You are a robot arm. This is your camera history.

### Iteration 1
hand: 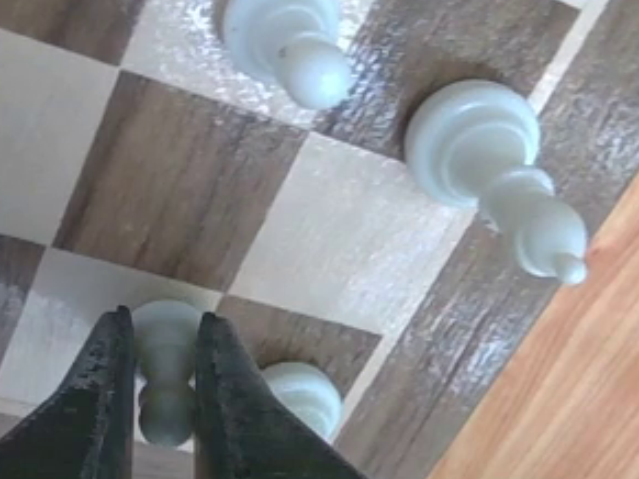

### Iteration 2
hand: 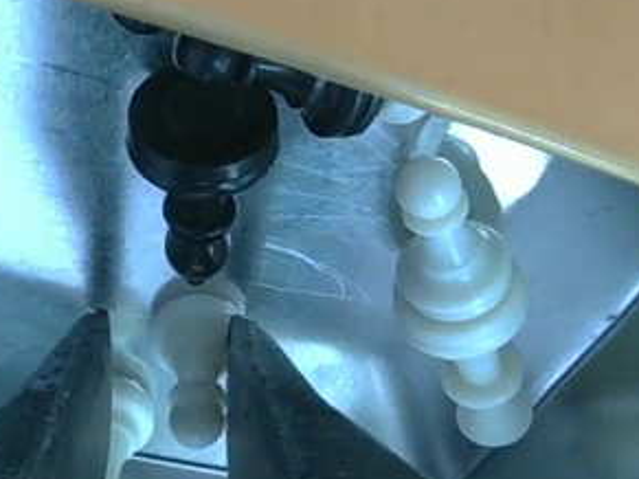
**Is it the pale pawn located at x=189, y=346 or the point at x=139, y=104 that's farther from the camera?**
the pale pawn located at x=189, y=346

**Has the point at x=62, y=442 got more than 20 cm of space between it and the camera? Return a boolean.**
false

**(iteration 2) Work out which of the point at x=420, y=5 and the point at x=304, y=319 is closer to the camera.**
the point at x=420, y=5

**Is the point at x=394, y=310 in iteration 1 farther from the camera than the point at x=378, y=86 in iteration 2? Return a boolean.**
true

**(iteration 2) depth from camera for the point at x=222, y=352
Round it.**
15 cm

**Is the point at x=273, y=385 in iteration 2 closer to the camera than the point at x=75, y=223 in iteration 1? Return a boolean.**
true

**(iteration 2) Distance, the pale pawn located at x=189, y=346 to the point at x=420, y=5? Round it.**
8 cm

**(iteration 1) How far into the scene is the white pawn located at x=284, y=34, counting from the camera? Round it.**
12 cm

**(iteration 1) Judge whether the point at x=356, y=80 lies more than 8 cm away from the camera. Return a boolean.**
true

